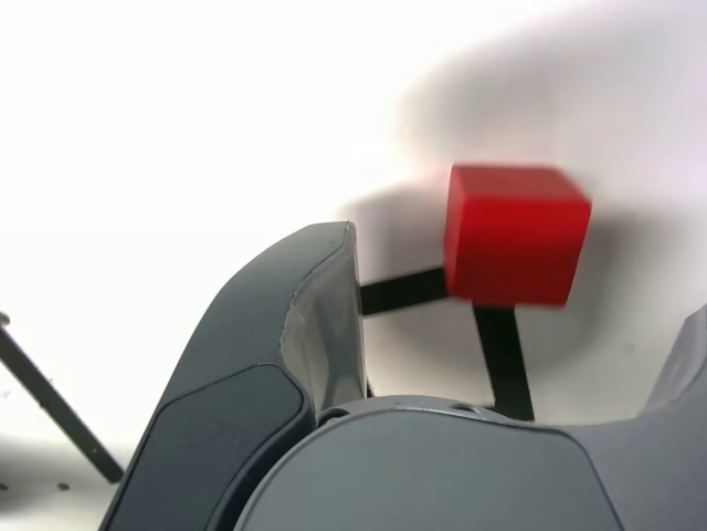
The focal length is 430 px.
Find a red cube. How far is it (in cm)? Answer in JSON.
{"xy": [516, 220], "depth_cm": 13.8}
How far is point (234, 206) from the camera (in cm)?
19.1
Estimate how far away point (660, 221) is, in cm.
17.4
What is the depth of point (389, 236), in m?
0.190
